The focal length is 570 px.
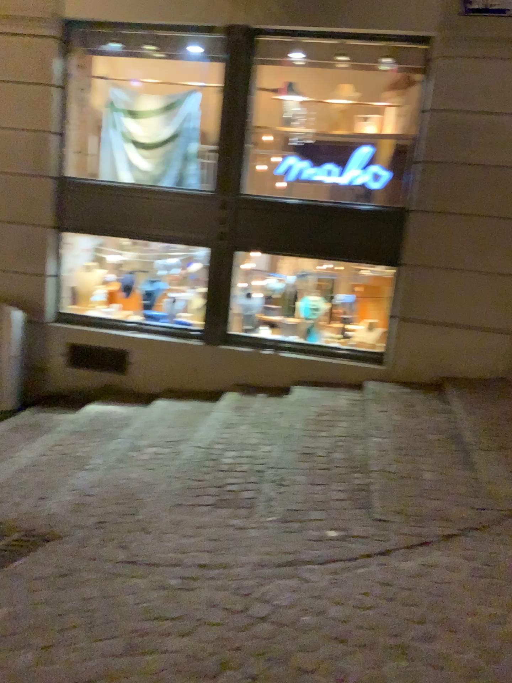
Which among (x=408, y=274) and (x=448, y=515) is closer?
(x=448, y=515)

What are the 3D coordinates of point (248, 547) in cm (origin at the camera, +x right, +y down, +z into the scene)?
(-3, 101, 270)

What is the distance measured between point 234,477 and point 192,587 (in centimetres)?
113

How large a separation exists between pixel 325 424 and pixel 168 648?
98.0 inches

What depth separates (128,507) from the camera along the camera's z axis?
3.17 metres

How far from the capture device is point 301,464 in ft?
11.9

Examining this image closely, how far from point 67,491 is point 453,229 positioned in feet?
12.1

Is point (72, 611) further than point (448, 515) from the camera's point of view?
No

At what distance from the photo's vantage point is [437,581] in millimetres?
2350

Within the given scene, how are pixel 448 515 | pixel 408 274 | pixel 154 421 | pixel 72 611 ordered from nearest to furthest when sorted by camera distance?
pixel 72 611
pixel 448 515
pixel 154 421
pixel 408 274

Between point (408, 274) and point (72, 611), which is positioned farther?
point (408, 274)

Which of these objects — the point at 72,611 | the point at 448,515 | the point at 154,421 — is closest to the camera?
the point at 72,611

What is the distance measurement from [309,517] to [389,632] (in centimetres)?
94

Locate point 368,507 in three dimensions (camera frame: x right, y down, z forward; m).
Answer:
(0.60, 0.92, 3.02)

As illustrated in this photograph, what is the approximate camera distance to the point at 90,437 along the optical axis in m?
4.36

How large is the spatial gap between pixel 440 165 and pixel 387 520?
10.7ft

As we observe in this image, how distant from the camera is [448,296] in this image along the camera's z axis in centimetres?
495

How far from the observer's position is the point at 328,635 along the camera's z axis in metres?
2.04

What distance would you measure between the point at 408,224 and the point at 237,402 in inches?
85.2

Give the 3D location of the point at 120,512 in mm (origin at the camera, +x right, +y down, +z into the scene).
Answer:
(-740, 977, 3111)

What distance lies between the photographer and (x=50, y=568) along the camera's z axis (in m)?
2.58

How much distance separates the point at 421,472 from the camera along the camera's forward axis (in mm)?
3377

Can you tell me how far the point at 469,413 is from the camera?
425 centimetres
